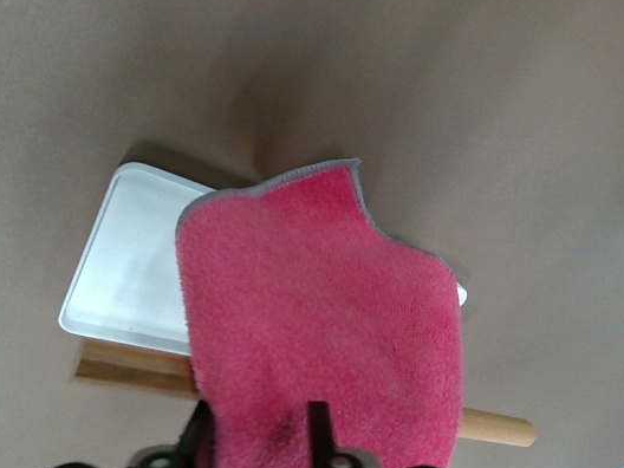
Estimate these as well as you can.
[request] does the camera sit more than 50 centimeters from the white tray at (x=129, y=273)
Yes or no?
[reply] no
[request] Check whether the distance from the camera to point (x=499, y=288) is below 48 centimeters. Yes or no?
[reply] yes
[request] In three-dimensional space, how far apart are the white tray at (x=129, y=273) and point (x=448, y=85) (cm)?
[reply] 19 centimeters
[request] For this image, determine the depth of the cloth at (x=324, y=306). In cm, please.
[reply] 19 centimeters
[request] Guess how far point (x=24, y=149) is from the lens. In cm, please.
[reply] 19 centimeters
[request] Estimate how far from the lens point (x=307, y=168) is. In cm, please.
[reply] 24 centimeters
